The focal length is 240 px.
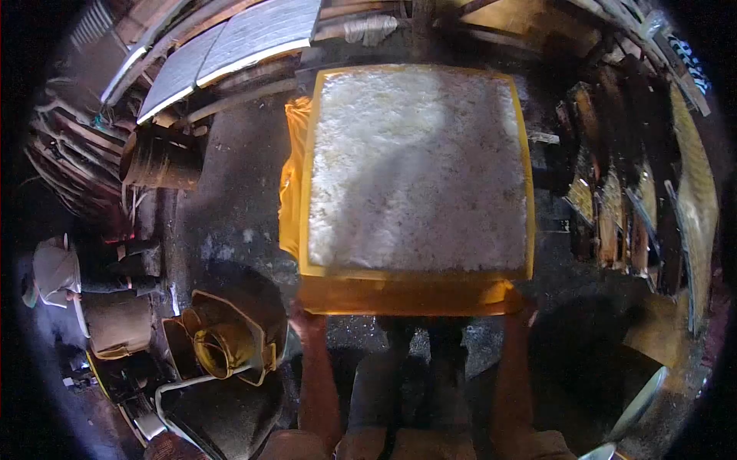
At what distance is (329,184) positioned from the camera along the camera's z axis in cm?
53.8

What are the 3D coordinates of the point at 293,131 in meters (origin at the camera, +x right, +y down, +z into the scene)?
(-0.256, -0.310, 0.650)

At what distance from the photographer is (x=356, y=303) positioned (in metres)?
0.586

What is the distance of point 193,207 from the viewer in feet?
4.124

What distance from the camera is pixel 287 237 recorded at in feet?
2.170

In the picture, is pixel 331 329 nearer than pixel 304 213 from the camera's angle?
No

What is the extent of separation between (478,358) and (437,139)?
1.088 m

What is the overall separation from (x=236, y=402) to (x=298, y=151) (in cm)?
120.1

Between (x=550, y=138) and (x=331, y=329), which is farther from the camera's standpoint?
(x=331, y=329)

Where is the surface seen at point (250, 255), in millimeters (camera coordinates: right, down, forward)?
(-719, 129, 1207)

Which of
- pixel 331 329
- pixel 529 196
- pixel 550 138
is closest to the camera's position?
pixel 529 196

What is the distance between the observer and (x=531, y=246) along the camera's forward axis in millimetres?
478

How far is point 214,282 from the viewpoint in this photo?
1.245 m

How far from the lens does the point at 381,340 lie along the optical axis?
1.098 m

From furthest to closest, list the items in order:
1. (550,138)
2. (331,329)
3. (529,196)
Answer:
(331,329)
(550,138)
(529,196)

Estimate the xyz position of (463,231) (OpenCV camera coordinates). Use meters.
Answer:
(0.192, -0.002, 0.500)

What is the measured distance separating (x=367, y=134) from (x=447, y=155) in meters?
0.192

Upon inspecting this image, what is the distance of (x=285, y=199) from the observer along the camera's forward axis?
66.5 cm

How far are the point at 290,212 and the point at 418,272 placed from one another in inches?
15.77

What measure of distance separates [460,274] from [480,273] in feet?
0.165

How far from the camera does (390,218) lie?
0.518m

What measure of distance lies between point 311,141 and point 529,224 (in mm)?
567
